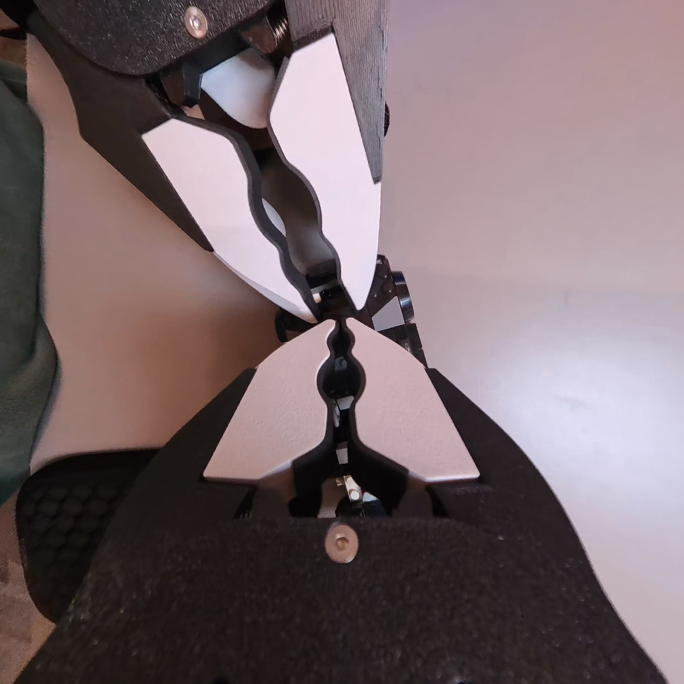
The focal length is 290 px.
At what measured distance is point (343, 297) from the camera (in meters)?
0.154

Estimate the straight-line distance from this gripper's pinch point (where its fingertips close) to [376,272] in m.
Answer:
0.034

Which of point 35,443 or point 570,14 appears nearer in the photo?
point 570,14

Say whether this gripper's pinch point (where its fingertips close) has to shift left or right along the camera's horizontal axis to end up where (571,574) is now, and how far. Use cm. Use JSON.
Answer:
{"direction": "right", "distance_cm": 3.9}

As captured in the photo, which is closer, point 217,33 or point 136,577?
point 136,577

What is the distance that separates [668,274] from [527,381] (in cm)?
8.6

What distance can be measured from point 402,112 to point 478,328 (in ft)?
0.446

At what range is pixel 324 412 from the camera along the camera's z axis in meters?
0.080

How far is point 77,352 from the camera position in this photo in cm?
22.4

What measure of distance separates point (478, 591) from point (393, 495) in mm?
27

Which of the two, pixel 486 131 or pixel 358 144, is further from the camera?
pixel 486 131

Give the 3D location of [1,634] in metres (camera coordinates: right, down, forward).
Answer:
(-1.667, 1.434, 1.406)

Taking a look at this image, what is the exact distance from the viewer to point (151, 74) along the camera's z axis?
0.280 feet

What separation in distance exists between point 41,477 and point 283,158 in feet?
0.927

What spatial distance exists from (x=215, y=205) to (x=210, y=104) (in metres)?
0.059

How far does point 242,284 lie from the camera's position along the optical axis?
0.640 ft

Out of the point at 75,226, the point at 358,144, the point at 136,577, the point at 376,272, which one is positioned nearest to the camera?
the point at 136,577

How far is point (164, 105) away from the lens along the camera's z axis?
9.0 centimetres

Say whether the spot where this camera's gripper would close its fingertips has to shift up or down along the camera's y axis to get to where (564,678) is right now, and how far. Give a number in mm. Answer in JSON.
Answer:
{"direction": "down", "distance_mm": 51}

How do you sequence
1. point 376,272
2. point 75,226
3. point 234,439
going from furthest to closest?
point 75,226, point 376,272, point 234,439

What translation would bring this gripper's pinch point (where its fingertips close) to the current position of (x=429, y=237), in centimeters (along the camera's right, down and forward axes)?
(5.2, -5.4, 2.6)

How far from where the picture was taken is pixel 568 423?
160mm

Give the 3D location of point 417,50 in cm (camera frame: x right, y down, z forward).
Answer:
(4.4, -17.0, 16.7)

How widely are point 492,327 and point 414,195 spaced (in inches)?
3.57

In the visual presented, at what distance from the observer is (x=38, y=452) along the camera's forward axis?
236 mm

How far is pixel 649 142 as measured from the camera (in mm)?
147

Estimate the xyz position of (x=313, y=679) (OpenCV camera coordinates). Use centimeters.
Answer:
(-0.4, 4.3, 3.7)
